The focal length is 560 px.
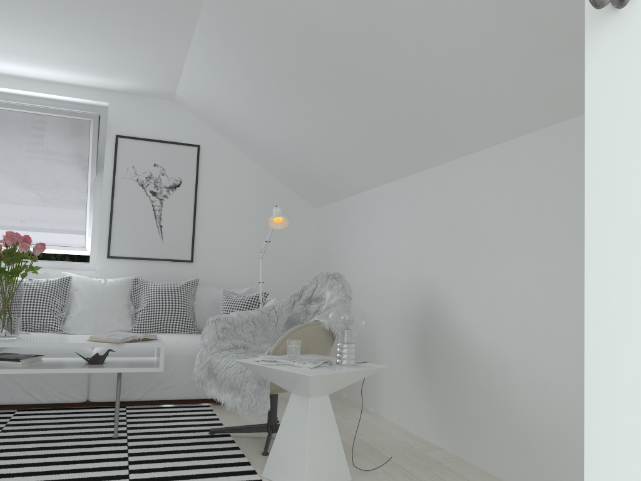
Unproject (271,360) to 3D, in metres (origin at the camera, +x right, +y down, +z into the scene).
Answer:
(-0.22, 0.54, 2.49)

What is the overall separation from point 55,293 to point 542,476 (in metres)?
3.49

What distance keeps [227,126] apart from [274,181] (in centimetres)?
75

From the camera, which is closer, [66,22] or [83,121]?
[66,22]

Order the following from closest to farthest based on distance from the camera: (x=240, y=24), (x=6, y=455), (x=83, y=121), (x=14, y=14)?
(x=6, y=455) → (x=240, y=24) → (x=14, y=14) → (x=83, y=121)

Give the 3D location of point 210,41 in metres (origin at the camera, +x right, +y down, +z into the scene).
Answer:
(-0.71, -1.29, 3.59)

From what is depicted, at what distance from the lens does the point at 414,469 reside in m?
2.72

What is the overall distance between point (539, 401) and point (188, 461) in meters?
1.66

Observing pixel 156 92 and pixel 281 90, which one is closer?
pixel 281 90

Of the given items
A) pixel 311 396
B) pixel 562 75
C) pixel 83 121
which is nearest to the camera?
pixel 562 75

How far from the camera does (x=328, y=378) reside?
7.66 ft

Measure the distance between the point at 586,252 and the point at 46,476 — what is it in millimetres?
2599

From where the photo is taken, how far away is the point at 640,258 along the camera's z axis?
16.5 inches

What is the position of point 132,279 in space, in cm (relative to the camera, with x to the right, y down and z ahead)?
(-152, 31, 449)

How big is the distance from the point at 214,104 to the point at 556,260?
3.09 meters

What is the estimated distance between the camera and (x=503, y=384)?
2.65 m

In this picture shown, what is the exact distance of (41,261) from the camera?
15.5 feet

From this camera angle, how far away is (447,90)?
8.71ft

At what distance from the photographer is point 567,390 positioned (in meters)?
2.27

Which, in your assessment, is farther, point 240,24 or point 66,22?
point 66,22

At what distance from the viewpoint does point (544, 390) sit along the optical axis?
7.86ft

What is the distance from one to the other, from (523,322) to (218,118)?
10.4 ft

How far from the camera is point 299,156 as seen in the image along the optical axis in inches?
176
